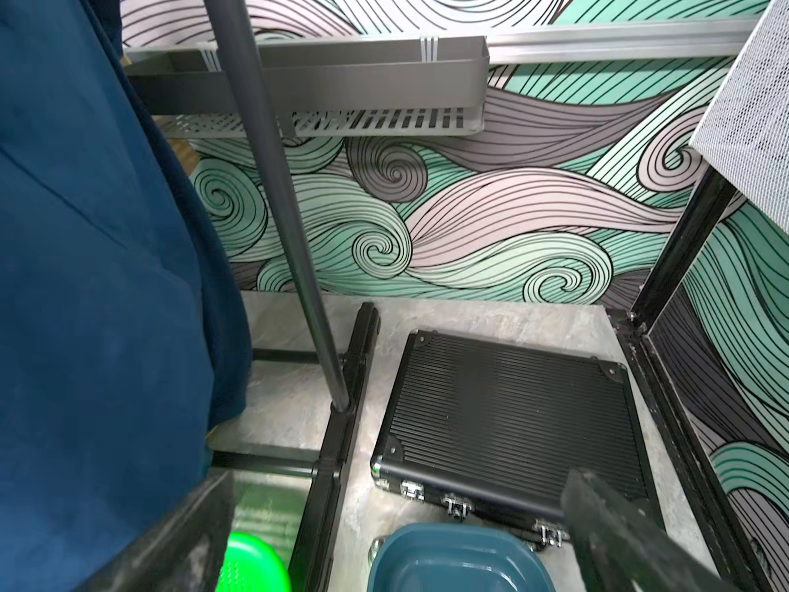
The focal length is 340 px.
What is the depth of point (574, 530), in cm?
9.3
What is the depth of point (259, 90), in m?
0.215
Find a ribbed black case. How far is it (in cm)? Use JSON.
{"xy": [511, 410], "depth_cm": 41.4}
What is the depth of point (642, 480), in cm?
35.2
